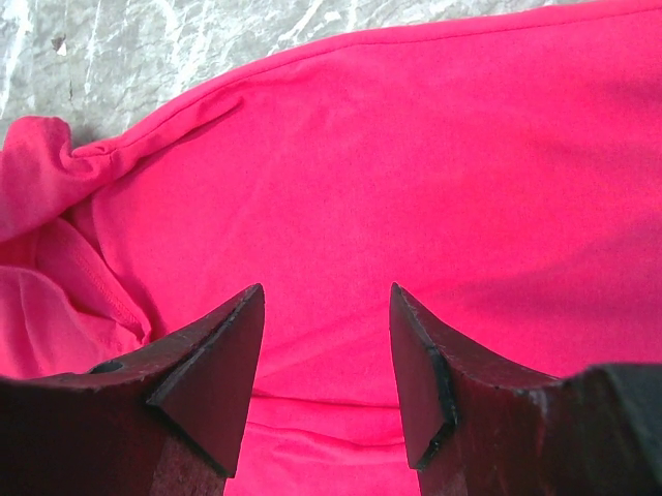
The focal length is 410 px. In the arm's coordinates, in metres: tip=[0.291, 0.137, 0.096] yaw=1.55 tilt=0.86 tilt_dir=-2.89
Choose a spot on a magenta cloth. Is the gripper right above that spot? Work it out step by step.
Magenta cloth: pixel (472, 162)
Spot straight below the gripper: (377, 270)
Gap right in the image ≈ 0.050 m
Gap up in the image ≈ 0.058 m
Image right, in the arm's axes = (cos(yaw), sin(yaw)) = (cos(1.55), sin(1.55)) = (0.021, 1.000)
Image up, in the arm's axes = (-sin(yaw), cos(yaw)) = (-1.000, 0.021)
Move = gap right × image right + gap up × image up = 0.050 × (0.021, 1.000) + 0.058 × (-1.000, 0.021) = (-0.057, 0.051) m
New position = tip + move = (0.291, 0.137) + (-0.057, 0.051) = (0.234, 0.188) m
Distance to move = √((-0.057)² + 0.051²) = 0.076 m
Lined up (within 0.02 m)? 0.076 ≥ 0.02, so no
